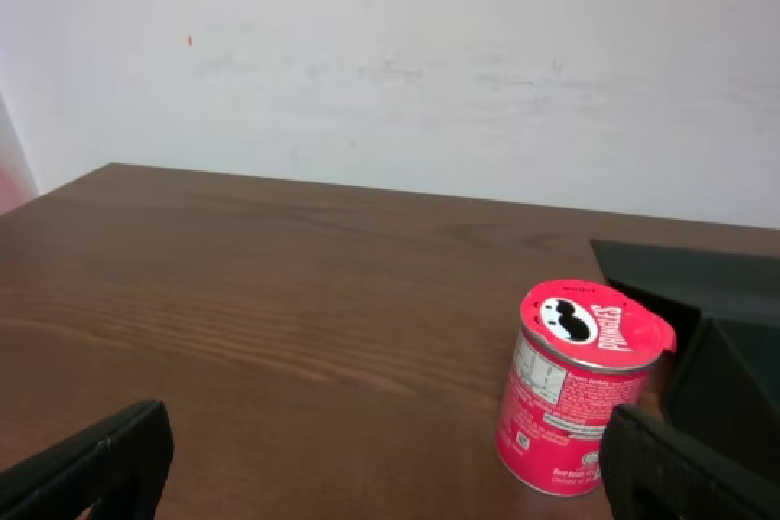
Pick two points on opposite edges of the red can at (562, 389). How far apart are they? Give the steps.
Actual size ≈ 11.9 cm
Opposite edges: (515, 475), (616, 292)
Apparent size = √((616 - 515)² + (475 - 292)²) = 209 px
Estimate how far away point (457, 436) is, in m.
0.295
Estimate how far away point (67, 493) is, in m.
0.066
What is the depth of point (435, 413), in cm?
31.0
